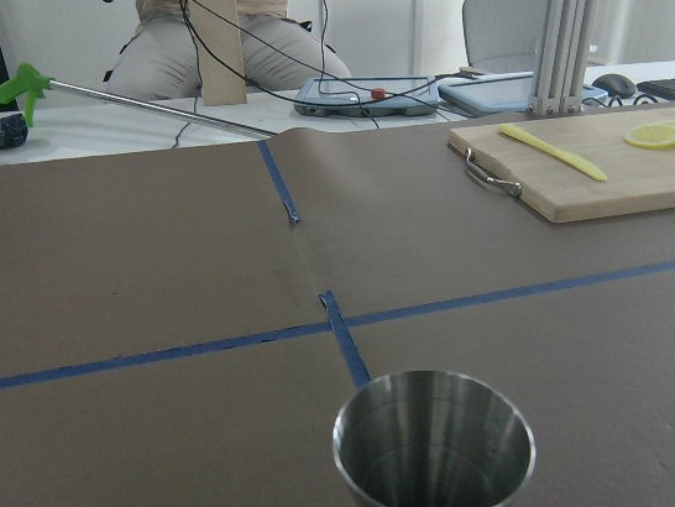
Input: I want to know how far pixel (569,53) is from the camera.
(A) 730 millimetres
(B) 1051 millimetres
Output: (A) 730 millimetres
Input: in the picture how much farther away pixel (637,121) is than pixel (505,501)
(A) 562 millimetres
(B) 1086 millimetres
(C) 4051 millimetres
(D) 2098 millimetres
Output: (A) 562 millimetres
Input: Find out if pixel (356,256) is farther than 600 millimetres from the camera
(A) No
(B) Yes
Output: (A) No
